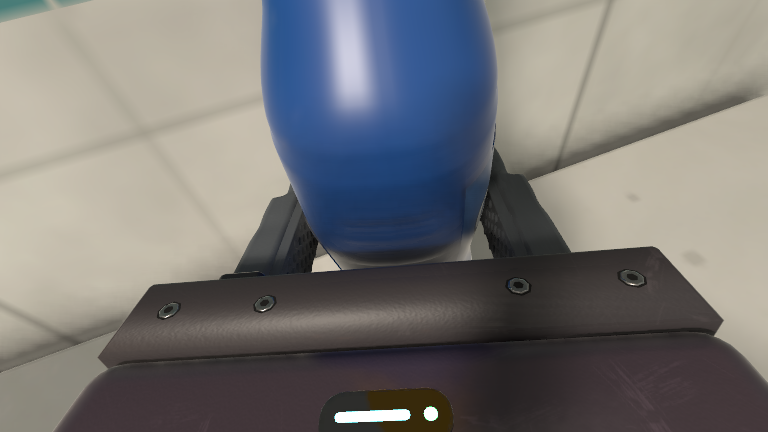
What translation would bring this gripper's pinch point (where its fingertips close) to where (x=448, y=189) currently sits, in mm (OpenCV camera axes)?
(10, 13, -78)

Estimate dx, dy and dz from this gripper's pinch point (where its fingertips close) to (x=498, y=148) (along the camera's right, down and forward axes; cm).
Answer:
(9.1, -3.7, 14.5)

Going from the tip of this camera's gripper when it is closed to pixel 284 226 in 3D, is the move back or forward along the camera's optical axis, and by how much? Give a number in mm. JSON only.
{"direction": "back", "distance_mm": 44}

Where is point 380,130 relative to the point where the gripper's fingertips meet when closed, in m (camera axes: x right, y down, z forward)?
(-0.006, 0.003, -0.090)

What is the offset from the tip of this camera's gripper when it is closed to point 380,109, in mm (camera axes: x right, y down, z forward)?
(-6, -1, -92)

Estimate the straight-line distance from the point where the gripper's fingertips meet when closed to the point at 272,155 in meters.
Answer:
0.11

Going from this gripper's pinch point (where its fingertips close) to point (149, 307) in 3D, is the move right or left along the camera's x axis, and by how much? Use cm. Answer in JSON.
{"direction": "left", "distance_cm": 5.5}

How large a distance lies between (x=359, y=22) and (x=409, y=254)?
0.06m

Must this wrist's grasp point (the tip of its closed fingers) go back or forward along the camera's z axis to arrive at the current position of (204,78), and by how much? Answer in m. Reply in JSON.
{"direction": "forward", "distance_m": 0.027}

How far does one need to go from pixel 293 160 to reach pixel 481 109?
0.04 metres

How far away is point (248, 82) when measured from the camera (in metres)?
0.20

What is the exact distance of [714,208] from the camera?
28.6cm

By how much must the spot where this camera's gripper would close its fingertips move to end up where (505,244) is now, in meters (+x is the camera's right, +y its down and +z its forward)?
(0.030, 0.028, -0.057)

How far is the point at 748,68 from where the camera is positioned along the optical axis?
1.151 ft

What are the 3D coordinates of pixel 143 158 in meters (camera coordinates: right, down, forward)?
(-0.138, -0.033, 0.209)

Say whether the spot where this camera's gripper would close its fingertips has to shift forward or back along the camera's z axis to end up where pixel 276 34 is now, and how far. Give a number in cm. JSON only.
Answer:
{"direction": "back", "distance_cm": 8.8}

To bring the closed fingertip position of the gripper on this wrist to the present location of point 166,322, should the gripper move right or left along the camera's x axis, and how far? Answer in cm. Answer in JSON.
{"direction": "left", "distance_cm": 4.9}

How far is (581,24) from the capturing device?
24.8 centimetres

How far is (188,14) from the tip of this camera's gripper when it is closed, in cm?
12.1
